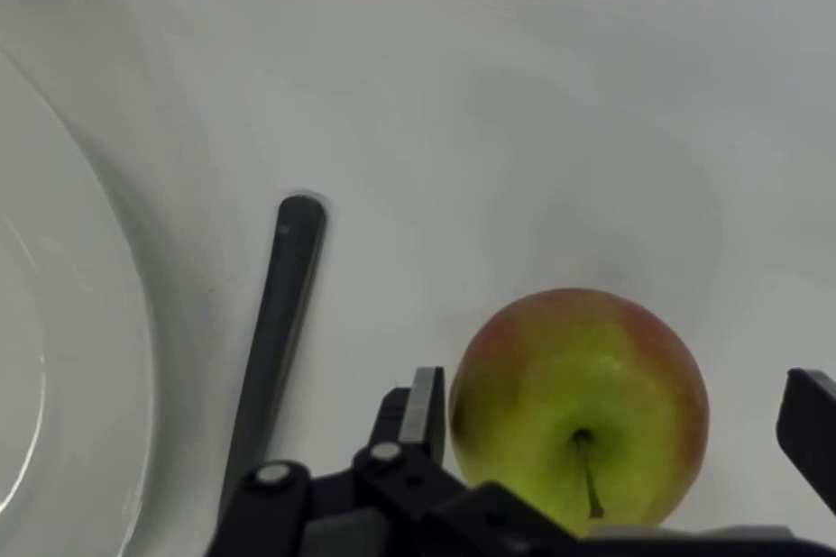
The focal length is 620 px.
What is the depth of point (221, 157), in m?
0.198
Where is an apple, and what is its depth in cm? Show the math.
Position in the image: (579, 407)
Endpoints: (465, 351), (700, 465)
Size in pixels = √((700 − 465)² + (465 − 351)²) = 261 px
True size ≈ 6.4 cm
Distance = focal length × true size / size in pixels = 620 × 6.4 / 261 = 15.2 cm
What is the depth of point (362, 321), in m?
0.202
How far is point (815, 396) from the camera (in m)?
0.142
